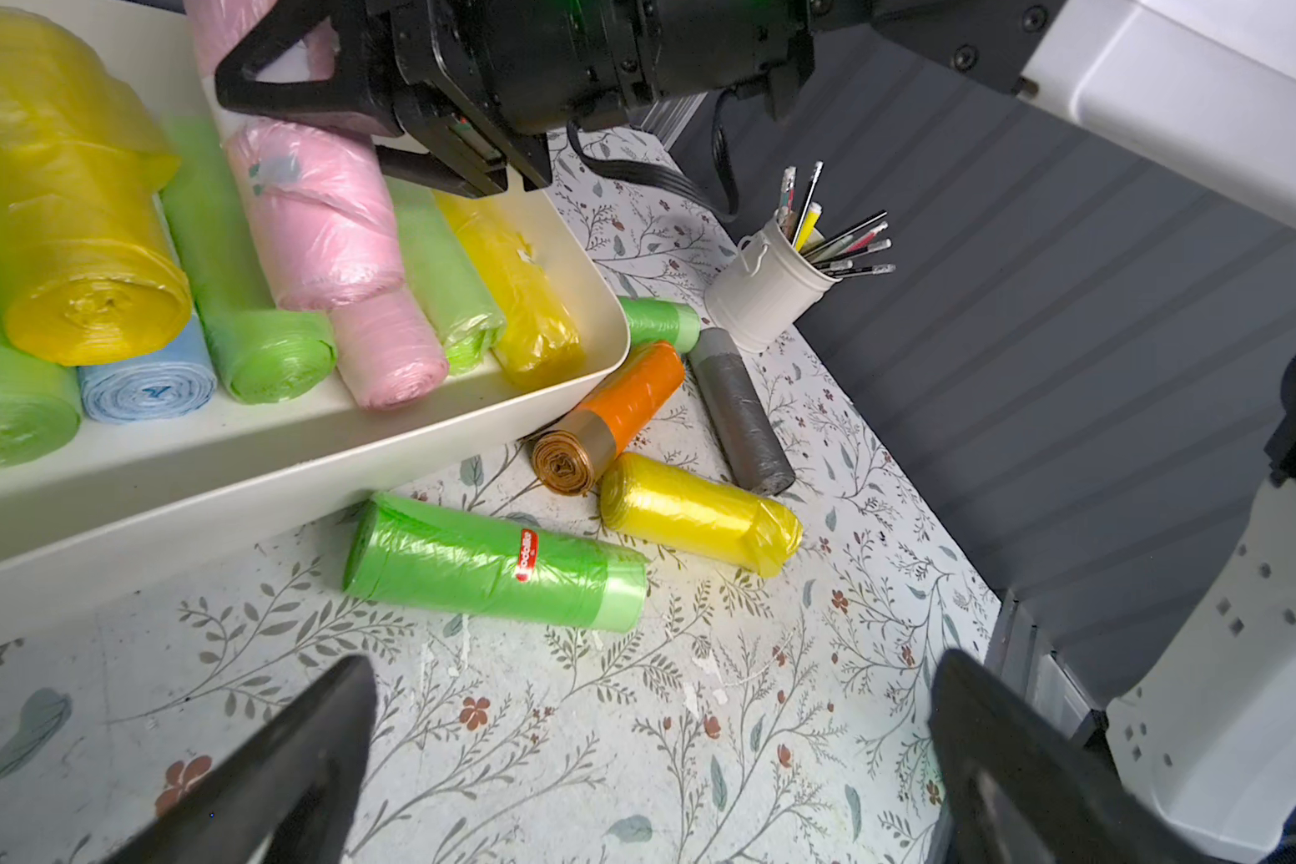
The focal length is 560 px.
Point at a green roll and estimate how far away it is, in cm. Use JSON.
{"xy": [429, 556], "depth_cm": 25.0}
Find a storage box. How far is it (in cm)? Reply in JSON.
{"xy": [78, 507], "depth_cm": 21.8}
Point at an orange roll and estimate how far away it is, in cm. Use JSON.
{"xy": [579, 444], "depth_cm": 33.4}
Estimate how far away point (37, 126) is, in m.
0.201
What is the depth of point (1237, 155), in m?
0.152
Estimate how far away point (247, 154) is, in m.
0.204
